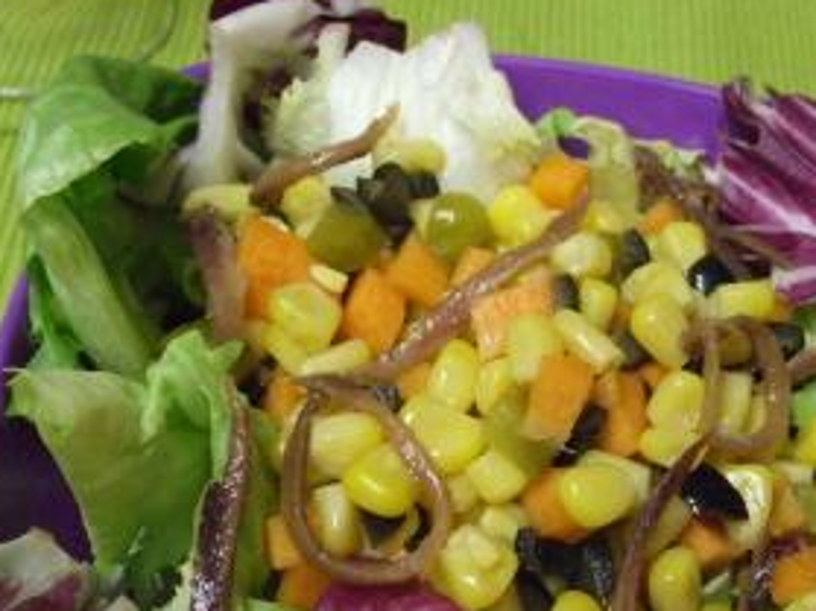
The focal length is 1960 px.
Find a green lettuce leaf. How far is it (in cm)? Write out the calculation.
Pixel: (95, 220)
Edge pixels: (103, 369), (106, 62)
Size in the image = √((106 − 103)² + (369 − 62)²) = 307 px
Real size ≈ 6.0 cm
Depth = focal length × real size ÷ size in the image = 1960 × 6.0 ÷ 307 = 38.3 cm
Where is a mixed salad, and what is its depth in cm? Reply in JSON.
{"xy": [466, 445], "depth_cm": 37.0}
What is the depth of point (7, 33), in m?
0.52
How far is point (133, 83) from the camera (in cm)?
41.0
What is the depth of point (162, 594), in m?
0.37
